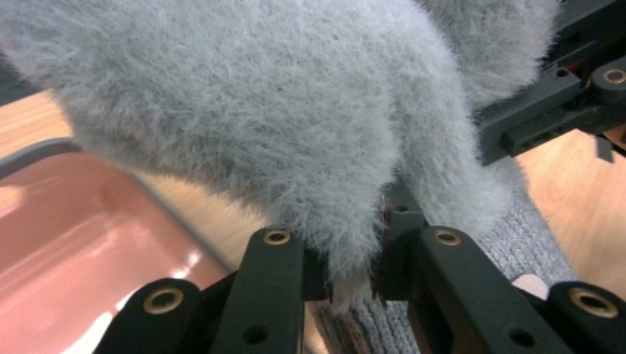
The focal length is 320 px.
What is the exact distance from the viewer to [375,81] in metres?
0.08

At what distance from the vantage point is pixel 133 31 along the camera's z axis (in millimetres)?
79

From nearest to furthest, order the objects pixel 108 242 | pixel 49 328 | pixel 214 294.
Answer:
pixel 214 294 → pixel 49 328 → pixel 108 242

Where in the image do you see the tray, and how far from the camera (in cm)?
(76, 244), 25.3 cm

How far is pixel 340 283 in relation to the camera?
85 mm

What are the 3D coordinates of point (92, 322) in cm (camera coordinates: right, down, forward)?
(-15.7, 10.3, 22.5)

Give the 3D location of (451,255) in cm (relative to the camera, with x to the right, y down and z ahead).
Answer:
(2.8, 1.6, 6.6)

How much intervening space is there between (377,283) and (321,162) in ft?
0.12

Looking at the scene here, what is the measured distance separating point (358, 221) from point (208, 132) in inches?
1.76

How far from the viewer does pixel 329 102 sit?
0.08 m

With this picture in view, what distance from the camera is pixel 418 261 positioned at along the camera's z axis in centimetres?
7.3

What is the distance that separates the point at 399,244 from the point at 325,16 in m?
0.06

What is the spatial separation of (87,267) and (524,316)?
28.8 centimetres

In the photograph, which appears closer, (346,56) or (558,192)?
(346,56)

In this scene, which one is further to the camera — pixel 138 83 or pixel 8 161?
pixel 8 161

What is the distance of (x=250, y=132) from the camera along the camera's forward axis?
8.1 cm

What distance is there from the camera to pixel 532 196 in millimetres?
366

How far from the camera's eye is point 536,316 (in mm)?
49
